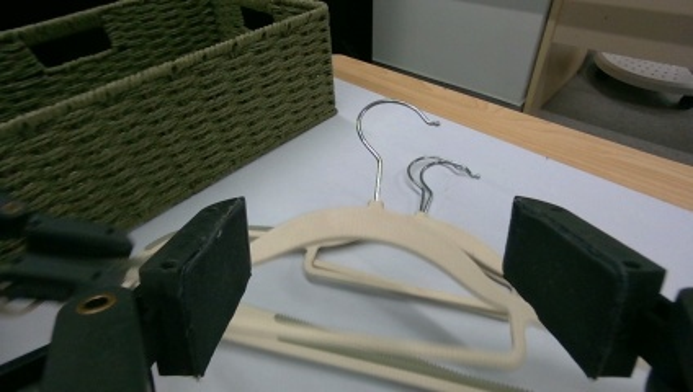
Compute the depth of the point at (193, 43) in camera coordinates. Use centimeters.
Answer: ~51.3 centimetres
Compute the depth of the point at (205, 144) in camera coordinates. Use centimeters.
Answer: ~32.3 centimetres
Compute the depth of the point at (572, 49) in camera coordinates. Use centimeters.
Answer: ~145.9 centimetres
Compute the depth of the point at (64, 84) in camera coordinates. Use centimeters.
Answer: ~43.3 centimetres
Compute the depth of the point at (178, 198) in camera coordinates. Use centimeters.
Answer: ~32.9 centimetres
Compute the depth of the point at (22, 249) in camera coordinates. Use centimeters.
Answer: ~25.6 centimetres
